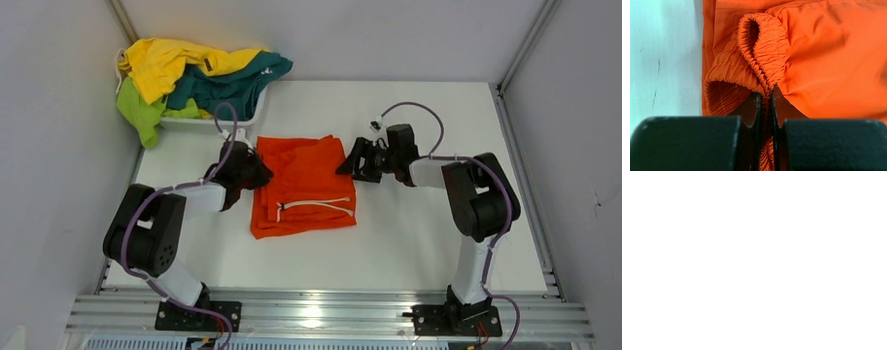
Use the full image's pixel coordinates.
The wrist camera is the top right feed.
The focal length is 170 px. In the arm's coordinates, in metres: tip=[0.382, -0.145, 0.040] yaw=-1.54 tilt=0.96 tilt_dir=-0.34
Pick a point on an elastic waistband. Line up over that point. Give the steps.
Elastic waistband: pixel (761, 47)
Spot straight below the gripper: (750, 82)
Offset right in the image ~ -0.014 m (measured parallel to the ground, though from here the point appears right of the landing spot)
Offset up in the image ~ 0.031 m
Image right, in the arm's axes = (cos(yaw), sin(yaw)) = (cos(-1.54), sin(-1.54)) = (0.031, -1.000)
Image up, in the arm's axes = (-sin(yaw), cos(yaw)) = (1.000, 0.031)
Move = offset right * image right + offset up * image up = -0.014 * (0.031, -1.000) + 0.031 * (1.000, 0.031) = (0.031, 0.015) m
Target = tip + move = (0.382, -0.145) + (0.031, 0.015) = (0.413, -0.130) m
Length of the move = sqrt(0.031**2 + 0.015**2) = 0.034 m
Lined up before the move (within 0.02 m)? 0.034 >= 0.02, so no
